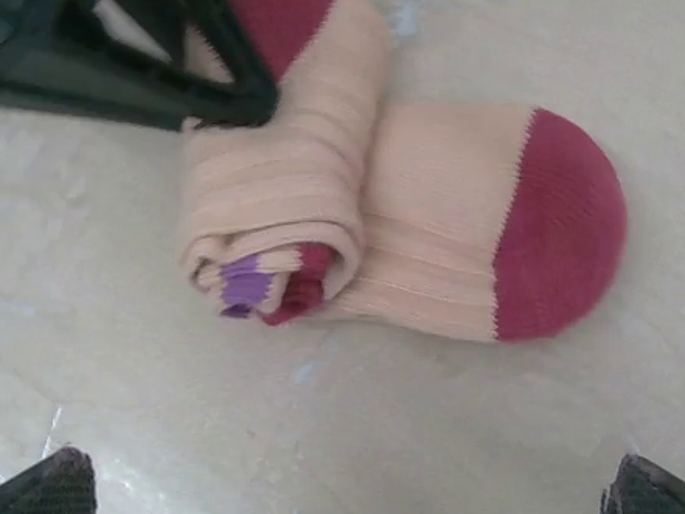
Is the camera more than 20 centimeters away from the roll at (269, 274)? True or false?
false

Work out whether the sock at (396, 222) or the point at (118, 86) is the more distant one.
the sock at (396, 222)

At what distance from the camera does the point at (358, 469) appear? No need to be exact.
17 centimeters

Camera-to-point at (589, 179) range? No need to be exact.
18 centimeters

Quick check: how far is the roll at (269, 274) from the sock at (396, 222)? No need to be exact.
5 centimeters

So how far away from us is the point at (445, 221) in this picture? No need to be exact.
18 centimeters

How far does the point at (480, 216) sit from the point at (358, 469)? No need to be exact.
8 centimeters

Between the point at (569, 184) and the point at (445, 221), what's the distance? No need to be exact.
4 centimeters

